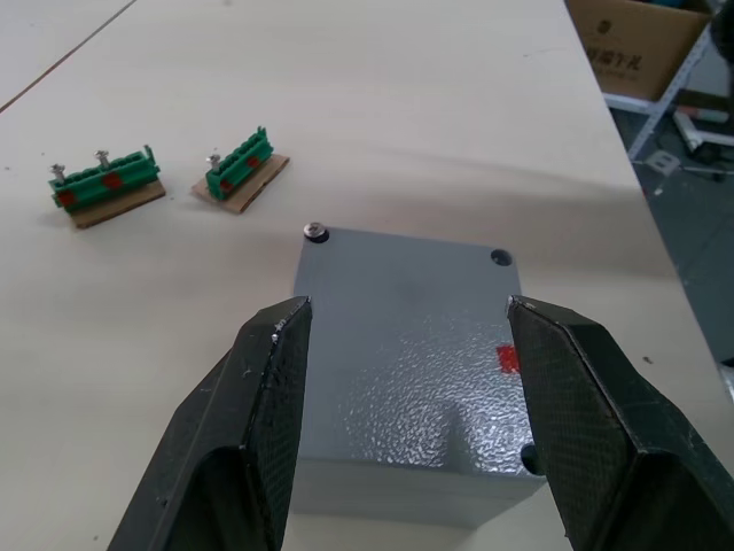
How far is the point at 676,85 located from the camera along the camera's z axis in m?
1.364

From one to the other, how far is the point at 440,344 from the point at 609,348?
6.2cm

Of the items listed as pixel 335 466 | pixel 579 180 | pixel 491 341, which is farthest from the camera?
pixel 579 180

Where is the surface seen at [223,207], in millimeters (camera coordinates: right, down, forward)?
(-74, -34, 230)

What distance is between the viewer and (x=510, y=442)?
113 millimetres

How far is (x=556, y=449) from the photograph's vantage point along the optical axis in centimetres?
7.4

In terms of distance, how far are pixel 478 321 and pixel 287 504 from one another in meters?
0.081

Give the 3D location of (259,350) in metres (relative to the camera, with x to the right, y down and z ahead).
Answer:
(-0.017, 0.012, 0.070)

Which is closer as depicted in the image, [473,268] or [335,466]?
[335,466]

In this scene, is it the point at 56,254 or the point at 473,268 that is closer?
the point at 473,268

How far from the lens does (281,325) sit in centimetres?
7.6

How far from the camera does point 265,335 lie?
7.3 cm

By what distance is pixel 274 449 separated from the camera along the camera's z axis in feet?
0.215

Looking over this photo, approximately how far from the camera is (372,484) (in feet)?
0.386

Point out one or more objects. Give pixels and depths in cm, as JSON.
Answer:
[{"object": "lid", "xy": [401, 276], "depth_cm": 14.2}]

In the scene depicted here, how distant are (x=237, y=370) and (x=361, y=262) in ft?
0.269

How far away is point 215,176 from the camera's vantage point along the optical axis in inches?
8.73

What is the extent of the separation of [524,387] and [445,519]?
0.076m
